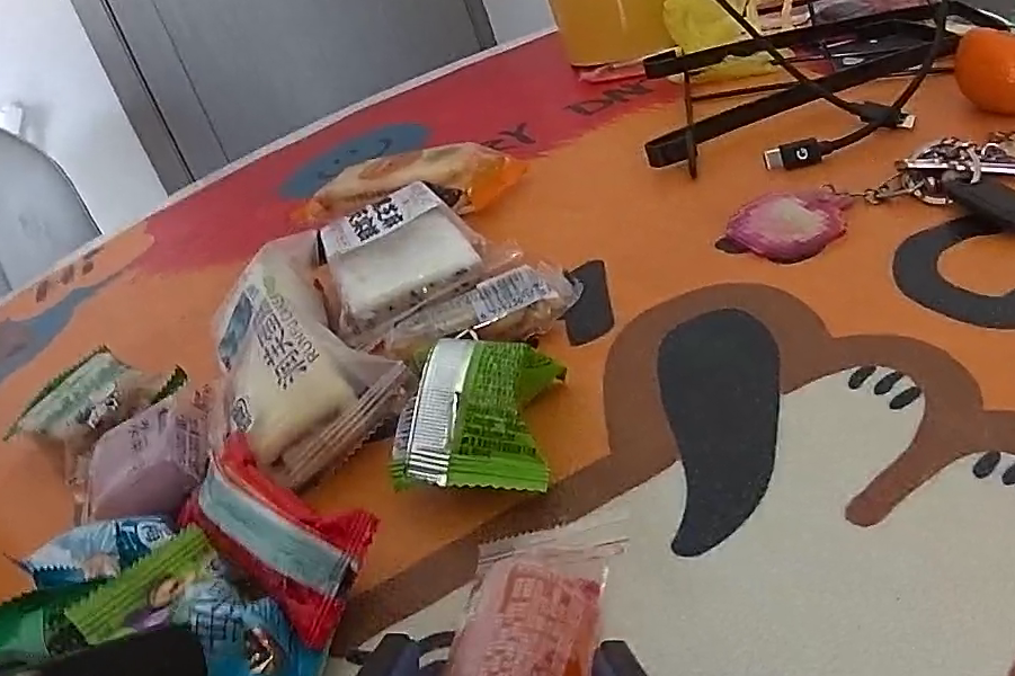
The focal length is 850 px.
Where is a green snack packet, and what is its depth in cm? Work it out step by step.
Location: (460, 430)
Endpoints: (468, 486), (489, 342)
Size in pixels = sqrt((489 - 468)^2 + (486 - 342)^2) = 146 px
Physical size ≈ 4.0 cm
Depth = focal length * physical size / size in pixels = 850 * 4.0 / 146 = 23.3 cm
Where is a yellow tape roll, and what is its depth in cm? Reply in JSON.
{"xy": [610, 19], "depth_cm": 45.2}
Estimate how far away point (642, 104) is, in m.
0.408
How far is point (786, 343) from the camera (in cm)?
23.3
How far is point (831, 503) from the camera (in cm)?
18.7
